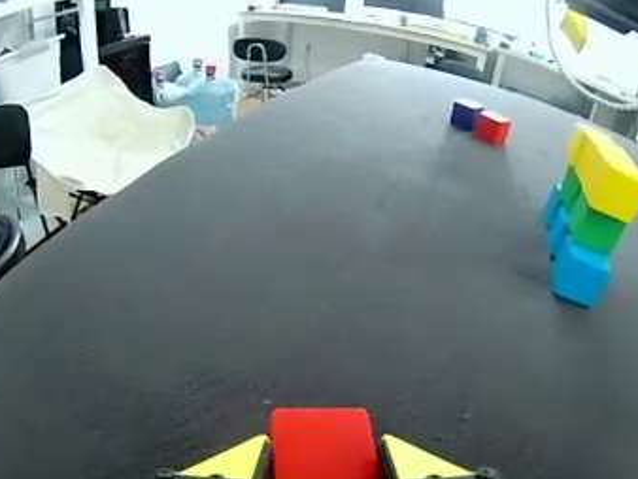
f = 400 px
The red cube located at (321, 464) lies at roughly 9.8 centimetres from the camera.
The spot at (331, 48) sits 329.0 centimetres from the camera.
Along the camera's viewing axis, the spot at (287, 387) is 15.8 centimetres out.
